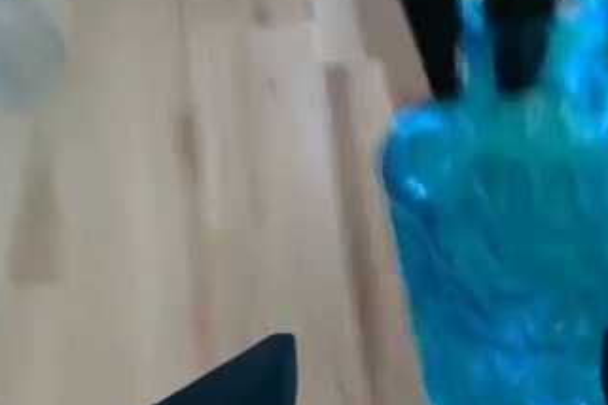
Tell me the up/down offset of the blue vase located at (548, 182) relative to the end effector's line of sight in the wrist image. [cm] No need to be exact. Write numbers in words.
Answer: up by three centimetres
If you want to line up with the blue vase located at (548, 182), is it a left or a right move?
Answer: right
